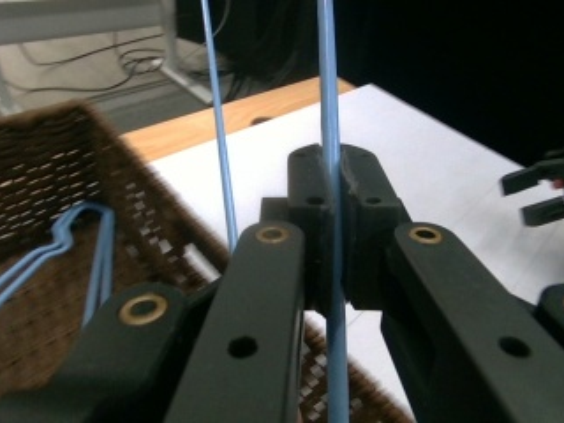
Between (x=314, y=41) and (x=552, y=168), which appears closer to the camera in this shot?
(x=552, y=168)

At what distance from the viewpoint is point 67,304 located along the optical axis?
31.7 centimetres

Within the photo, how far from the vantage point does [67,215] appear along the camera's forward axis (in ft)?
1.159

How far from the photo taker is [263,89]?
197.9 centimetres

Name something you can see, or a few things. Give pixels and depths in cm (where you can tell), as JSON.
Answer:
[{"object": "hanger", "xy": [328, 133]}, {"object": "basket", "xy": [6, 177], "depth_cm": 31.8}]

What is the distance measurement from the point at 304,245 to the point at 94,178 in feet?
1.149

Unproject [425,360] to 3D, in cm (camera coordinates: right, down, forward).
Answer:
(2.6, 2.7, 6.9)

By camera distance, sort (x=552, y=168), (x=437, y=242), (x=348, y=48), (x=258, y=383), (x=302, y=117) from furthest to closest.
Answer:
(x=348, y=48)
(x=302, y=117)
(x=552, y=168)
(x=437, y=242)
(x=258, y=383)

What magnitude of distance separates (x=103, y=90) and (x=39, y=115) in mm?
1738

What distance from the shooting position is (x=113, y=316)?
0.062 meters

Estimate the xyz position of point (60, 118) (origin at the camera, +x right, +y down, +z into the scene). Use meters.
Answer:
(-0.180, -0.076, 0.320)

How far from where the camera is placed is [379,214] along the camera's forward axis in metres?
0.084

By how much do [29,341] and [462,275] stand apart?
327mm

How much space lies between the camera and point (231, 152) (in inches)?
20.03

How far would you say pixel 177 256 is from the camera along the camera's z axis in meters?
0.295

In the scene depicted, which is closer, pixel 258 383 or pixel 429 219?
pixel 258 383

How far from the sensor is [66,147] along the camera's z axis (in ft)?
1.109

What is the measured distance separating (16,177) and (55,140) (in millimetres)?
43
